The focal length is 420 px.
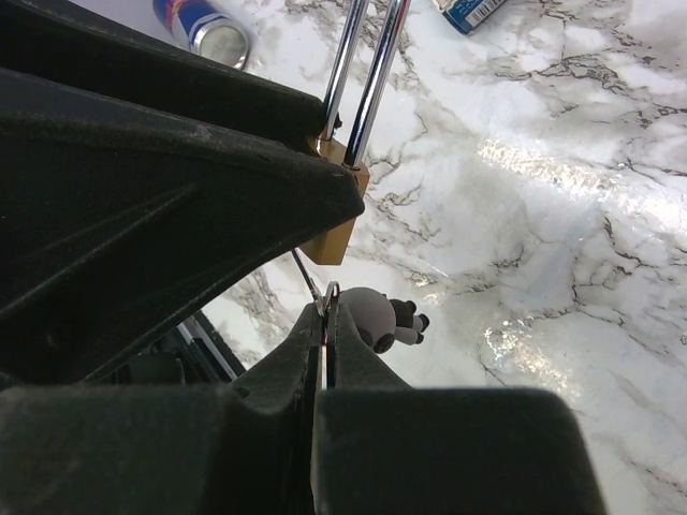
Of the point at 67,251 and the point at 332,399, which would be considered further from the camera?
the point at 67,251

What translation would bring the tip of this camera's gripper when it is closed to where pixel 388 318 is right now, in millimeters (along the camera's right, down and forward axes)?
(21, 2, 7)

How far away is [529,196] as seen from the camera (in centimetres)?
22.3

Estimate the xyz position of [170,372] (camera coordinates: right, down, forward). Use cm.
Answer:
(-17.9, 11.5, 42.6)

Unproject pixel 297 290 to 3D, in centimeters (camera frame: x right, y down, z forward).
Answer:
(-3.9, 2.5, 34.1)

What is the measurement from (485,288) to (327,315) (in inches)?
5.24

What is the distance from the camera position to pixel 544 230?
0.711 ft

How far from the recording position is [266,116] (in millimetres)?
109

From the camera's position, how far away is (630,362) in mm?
189

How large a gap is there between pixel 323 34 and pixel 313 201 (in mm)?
294

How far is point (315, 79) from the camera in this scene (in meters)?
0.340

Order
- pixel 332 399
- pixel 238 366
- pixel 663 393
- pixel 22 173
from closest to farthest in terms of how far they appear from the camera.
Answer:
1. pixel 332 399
2. pixel 22 173
3. pixel 663 393
4. pixel 238 366

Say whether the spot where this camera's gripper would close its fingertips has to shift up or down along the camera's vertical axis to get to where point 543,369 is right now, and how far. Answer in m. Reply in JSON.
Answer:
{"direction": "down", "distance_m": 0.036}

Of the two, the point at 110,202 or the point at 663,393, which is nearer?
the point at 110,202

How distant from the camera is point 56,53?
88mm

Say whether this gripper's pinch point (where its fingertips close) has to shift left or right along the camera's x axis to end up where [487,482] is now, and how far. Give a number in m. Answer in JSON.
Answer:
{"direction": "right", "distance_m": 0.016}

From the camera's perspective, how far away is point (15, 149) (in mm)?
67

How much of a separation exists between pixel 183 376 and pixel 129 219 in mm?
394

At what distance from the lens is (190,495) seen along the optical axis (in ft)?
0.099

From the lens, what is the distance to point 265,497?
0.054 metres

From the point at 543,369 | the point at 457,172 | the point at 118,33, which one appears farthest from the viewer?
the point at 457,172

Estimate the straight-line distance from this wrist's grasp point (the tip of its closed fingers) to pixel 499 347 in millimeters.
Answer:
124

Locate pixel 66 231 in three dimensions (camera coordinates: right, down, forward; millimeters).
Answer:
(-52, -5, 77)

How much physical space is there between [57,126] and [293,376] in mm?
60

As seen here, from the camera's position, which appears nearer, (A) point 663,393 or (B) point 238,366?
(A) point 663,393

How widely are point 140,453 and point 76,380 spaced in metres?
0.073

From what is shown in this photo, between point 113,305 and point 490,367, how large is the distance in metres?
0.199
